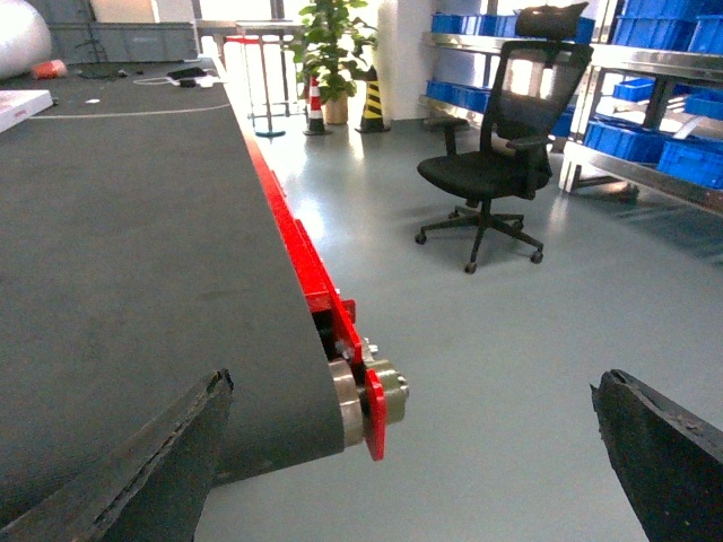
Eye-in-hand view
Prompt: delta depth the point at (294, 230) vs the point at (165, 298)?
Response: The gap is 17.1 cm.

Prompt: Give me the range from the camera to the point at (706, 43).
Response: It's roughly 203.4 cm from the lens.

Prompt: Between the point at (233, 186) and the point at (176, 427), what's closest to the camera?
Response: The point at (176, 427), it seems.

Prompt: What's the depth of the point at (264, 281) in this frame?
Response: It's 55.6 cm away.

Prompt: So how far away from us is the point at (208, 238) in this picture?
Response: Maybe 66.2 cm.

